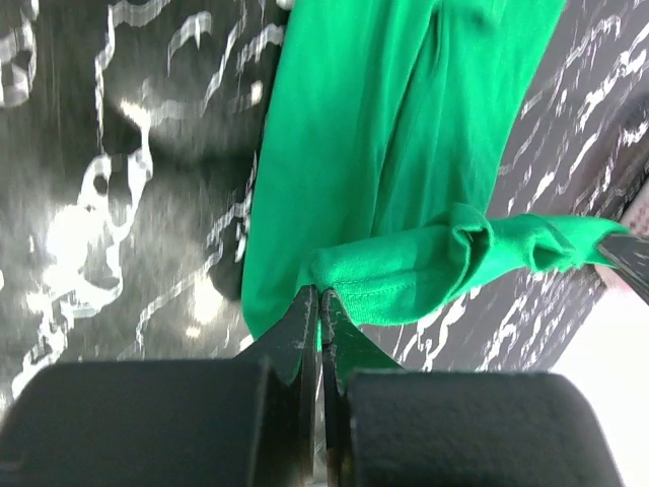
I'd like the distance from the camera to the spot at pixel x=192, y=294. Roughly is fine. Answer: 226 millimetres
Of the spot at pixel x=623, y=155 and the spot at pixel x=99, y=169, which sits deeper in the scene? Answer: The spot at pixel x=623, y=155
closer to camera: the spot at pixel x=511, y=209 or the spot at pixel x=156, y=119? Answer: The spot at pixel x=156, y=119
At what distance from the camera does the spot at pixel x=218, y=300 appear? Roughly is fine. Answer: 238 millimetres
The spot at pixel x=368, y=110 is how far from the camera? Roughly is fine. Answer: 224 millimetres
